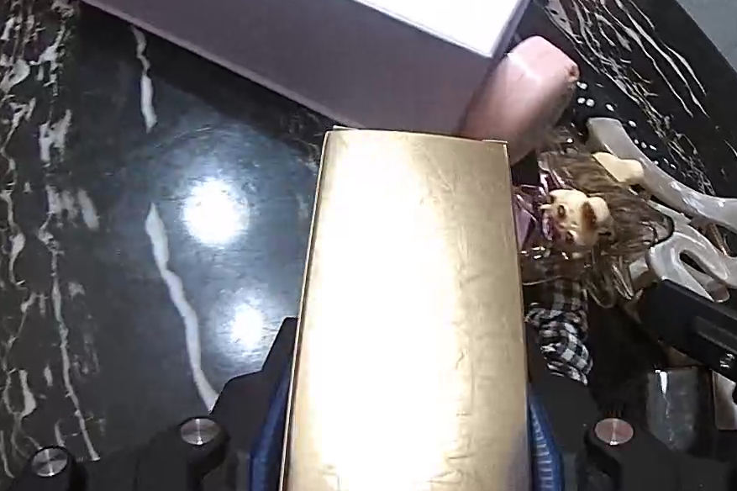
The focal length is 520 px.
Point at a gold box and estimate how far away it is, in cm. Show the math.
Pixel: (412, 345)
Endpoints: (295, 359), (528, 371)
Span in the image = √((528 − 295)² + (371 − 359)²) = 233 px
Real span ≈ 4.3 cm
Distance from the camera = focal length × real span / span in the image = 520 × 4.3 / 233 = 9.6 cm
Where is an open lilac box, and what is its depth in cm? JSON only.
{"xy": [269, 1], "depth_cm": 16.3}
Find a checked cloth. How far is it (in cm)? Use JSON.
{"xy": [559, 312], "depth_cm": 15.2}
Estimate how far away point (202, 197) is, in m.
0.169
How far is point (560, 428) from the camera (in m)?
0.080
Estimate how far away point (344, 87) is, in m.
0.182
